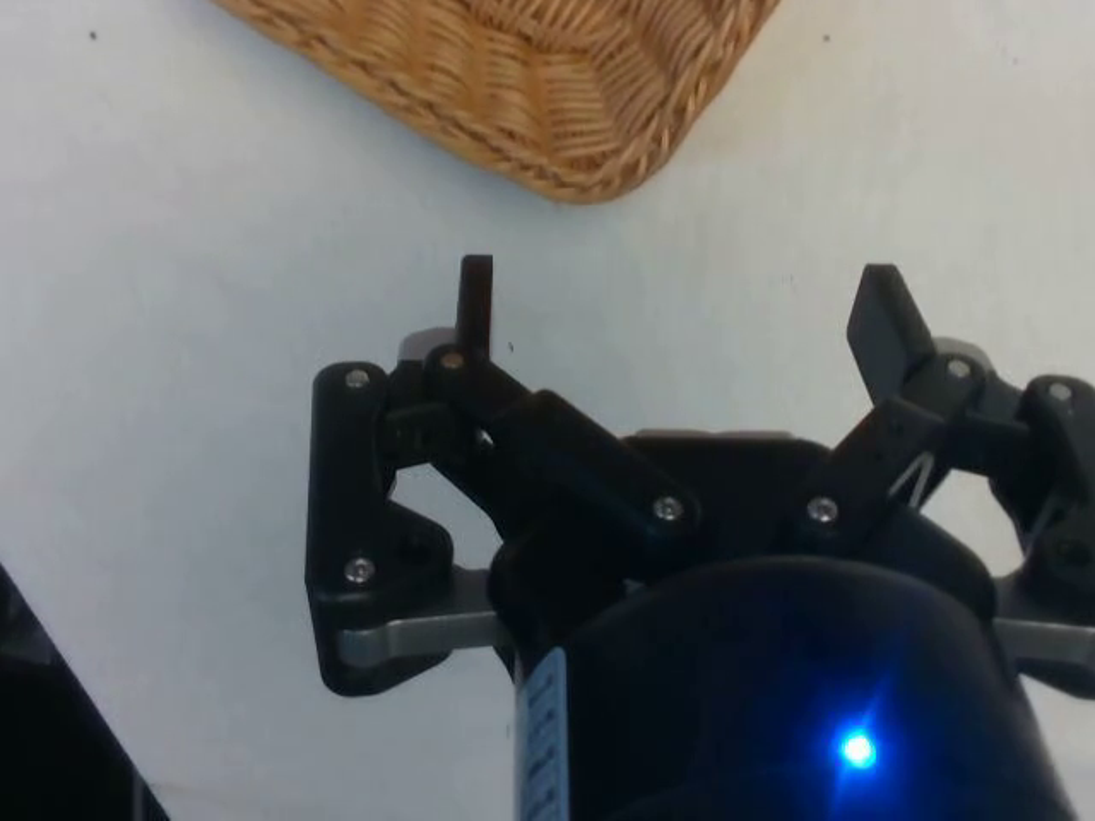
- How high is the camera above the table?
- Around 412 millimetres
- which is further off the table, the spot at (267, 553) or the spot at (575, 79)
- The spot at (575, 79)
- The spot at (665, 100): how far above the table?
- Around 57 millimetres
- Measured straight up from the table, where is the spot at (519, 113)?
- Around 46 millimetres
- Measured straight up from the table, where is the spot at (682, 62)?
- Around 53 millimetres
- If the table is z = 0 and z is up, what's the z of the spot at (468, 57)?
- Around 32 millimetres
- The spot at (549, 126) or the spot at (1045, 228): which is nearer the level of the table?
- The spot at (1045, 228)
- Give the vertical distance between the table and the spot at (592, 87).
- Around 25 millimetres
